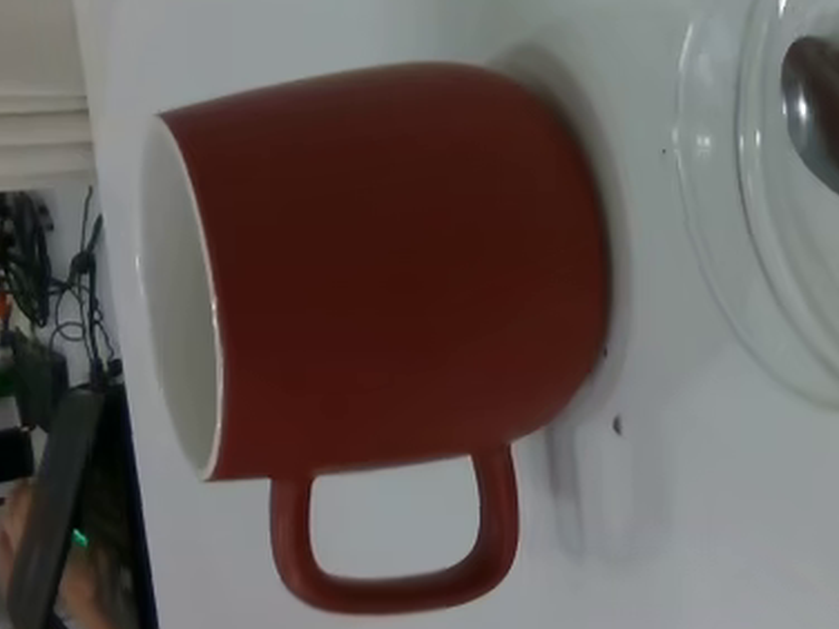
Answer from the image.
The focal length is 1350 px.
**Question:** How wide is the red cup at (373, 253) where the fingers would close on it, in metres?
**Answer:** Around 0.106 metres

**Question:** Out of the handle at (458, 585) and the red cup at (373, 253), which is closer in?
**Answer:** The red cup

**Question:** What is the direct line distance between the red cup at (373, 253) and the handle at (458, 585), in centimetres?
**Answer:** Around 9.1 centimetres

